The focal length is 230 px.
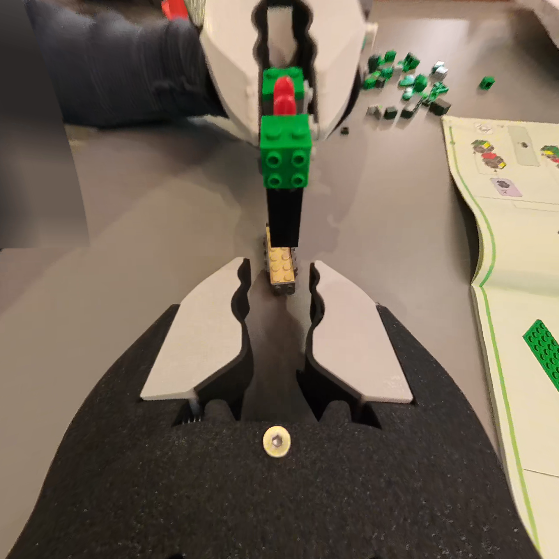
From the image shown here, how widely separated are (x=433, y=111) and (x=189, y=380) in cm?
32.8

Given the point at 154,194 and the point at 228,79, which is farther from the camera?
the point at 154,194

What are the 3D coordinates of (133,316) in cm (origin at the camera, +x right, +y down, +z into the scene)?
(-10.2, 2.6, 16.4)

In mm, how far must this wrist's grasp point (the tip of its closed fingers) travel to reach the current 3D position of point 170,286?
87

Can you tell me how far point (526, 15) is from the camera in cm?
32.4

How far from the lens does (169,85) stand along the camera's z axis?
0.210 metres

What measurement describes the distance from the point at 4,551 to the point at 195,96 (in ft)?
1.039

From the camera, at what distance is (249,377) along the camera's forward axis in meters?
0.077

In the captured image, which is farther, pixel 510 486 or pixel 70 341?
pixel 70 341

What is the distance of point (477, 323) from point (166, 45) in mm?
317

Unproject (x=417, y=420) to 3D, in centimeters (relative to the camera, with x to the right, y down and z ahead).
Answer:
(3.3, 3.4, 5.7)

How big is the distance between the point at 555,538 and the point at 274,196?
0.652 feet

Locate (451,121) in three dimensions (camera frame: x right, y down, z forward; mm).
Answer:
(172, -158, 235)

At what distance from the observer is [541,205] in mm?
177

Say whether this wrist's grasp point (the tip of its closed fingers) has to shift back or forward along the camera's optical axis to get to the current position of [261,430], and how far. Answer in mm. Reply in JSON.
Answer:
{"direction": "back", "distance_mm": 92}

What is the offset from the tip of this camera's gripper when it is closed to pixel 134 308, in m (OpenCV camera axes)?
(-0.103, 0.030, 0.023)

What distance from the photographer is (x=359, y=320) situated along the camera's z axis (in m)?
0.086

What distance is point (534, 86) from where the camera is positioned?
0.256 meters

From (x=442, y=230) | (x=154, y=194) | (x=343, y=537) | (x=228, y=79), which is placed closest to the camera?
(x=343, y=537)

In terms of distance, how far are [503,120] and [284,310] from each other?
29.4cm

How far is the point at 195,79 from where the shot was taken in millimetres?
199

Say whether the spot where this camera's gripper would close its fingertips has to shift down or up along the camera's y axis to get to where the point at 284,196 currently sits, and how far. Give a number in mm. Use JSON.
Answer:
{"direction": "up", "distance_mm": 26}

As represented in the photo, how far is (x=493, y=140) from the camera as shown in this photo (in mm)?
221

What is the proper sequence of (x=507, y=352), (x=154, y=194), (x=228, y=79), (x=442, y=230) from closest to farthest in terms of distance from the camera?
(x=228, y=79)
(x=507, y=352)
(x=442, y=230)
(x=154, y=194)

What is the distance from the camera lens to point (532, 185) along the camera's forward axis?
0.633ft

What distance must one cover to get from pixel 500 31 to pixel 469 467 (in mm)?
515

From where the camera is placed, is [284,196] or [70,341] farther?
[70,341]
